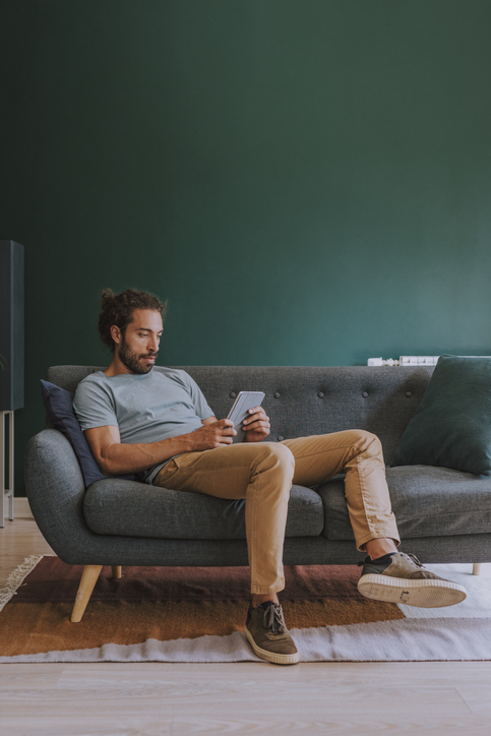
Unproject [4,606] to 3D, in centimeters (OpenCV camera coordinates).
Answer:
(-79, 78, 197)

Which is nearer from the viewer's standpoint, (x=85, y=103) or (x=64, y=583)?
(x=64, y=583)

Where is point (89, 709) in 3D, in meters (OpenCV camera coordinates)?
(-0.36, 0.80, 1.41)

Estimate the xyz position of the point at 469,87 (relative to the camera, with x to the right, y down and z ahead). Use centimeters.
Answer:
(129, -162, 349)

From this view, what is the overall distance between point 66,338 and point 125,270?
1.64 feet

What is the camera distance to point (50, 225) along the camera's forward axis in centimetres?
336

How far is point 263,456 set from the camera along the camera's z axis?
1.79 meters

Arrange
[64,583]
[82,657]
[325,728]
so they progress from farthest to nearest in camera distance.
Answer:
[64,583] > [82,657] > [325,728]

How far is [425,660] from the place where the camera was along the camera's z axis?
167 cm

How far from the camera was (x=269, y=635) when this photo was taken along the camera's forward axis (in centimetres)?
166

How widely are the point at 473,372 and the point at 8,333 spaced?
7.35 feet

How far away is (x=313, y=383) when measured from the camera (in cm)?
251

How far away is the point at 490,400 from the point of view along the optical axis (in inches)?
88.0

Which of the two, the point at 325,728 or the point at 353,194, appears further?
the point at 353,194

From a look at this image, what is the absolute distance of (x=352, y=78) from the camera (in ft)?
11.3

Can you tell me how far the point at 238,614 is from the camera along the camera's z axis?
1945 millimetres

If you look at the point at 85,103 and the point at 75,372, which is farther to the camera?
the point at 85,103

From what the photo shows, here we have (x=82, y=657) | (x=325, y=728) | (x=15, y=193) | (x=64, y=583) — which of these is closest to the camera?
(x=325, y=728)

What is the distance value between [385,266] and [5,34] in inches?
98.0

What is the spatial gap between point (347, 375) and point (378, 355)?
0.99 meters

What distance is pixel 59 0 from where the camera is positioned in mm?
3365

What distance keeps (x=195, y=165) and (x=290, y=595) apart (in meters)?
2.37

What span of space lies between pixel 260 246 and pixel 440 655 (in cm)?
232
